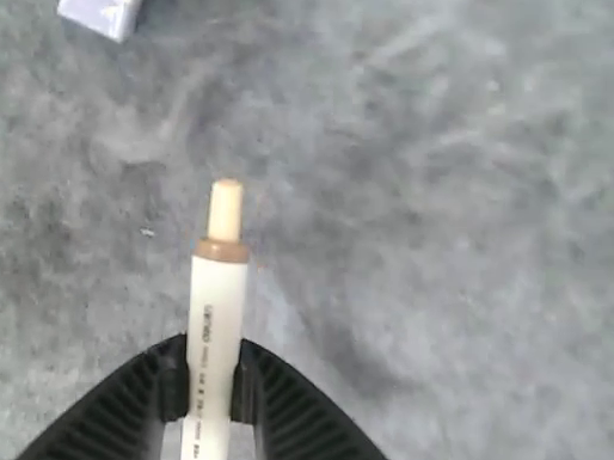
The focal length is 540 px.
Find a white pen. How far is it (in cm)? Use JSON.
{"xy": [210, 316], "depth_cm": 12.1}
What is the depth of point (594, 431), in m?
0.195
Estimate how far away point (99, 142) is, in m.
0.151
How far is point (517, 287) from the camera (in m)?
0.170
